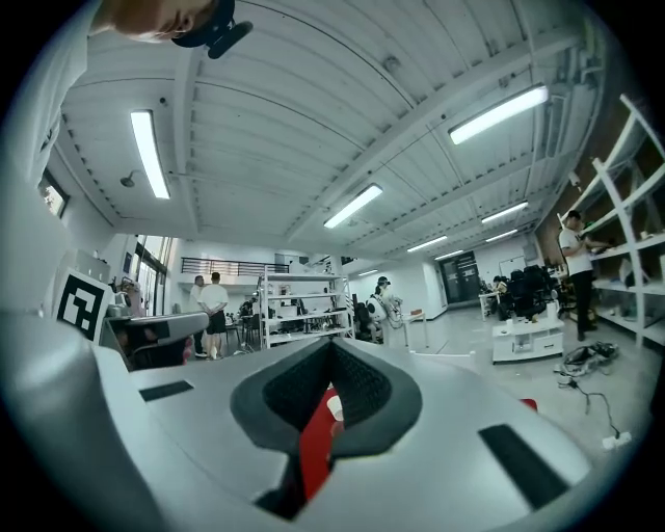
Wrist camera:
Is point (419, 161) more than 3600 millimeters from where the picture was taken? nope
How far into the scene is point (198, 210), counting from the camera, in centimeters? About 212.0 centimeters from the camera.
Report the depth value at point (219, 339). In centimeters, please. The depth is 236.5 centimeters.
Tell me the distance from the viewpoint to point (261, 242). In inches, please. I'd say 130.2 inches.
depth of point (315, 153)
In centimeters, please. About 161.4 centimeters.
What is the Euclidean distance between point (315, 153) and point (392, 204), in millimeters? Approximately 1785 millimeters.
